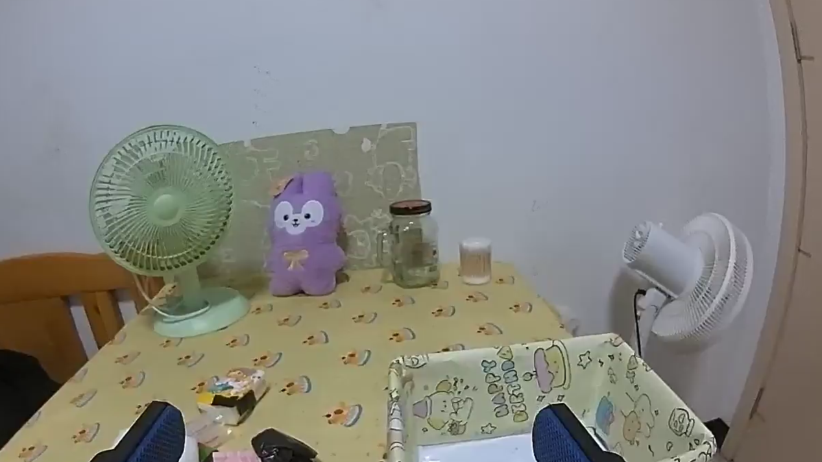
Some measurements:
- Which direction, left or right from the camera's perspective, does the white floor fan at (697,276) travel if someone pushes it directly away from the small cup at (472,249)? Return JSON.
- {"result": "right"}
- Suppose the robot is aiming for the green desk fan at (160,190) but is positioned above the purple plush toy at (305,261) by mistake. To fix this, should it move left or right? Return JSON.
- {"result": "left"}
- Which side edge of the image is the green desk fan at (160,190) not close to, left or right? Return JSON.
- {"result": "right"}
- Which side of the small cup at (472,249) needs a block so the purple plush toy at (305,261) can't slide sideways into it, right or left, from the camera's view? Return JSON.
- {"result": "left"}
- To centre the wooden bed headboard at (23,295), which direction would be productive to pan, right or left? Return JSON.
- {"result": "left"}
